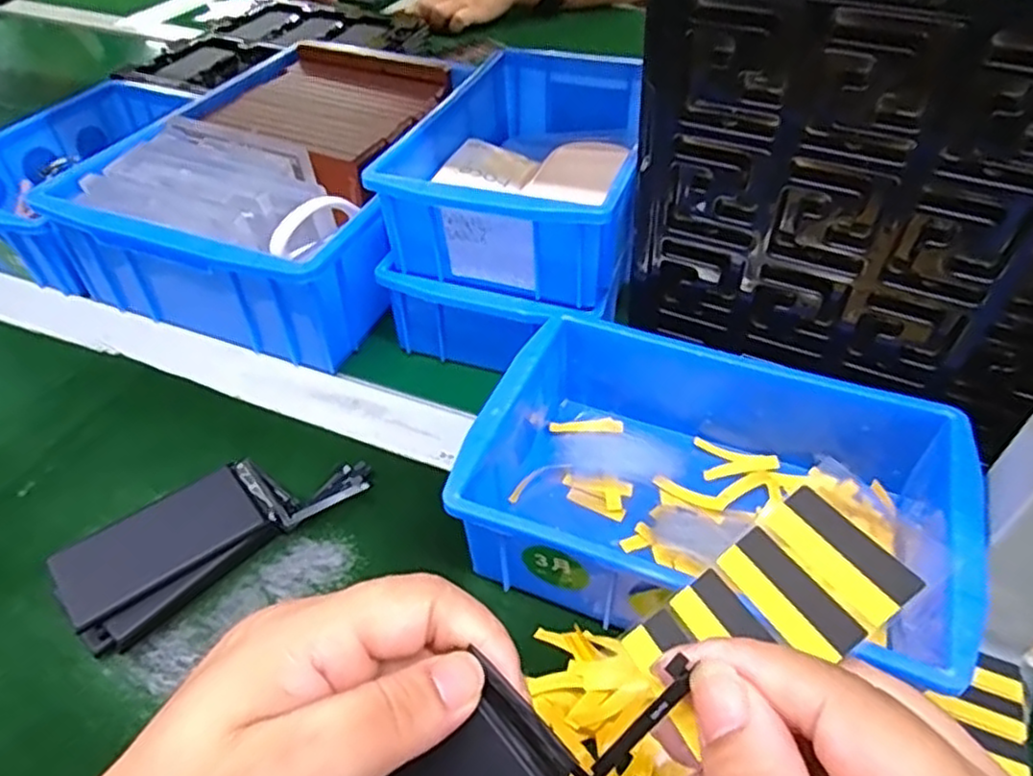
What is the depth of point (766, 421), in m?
0.284
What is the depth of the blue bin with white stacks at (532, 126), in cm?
42.4
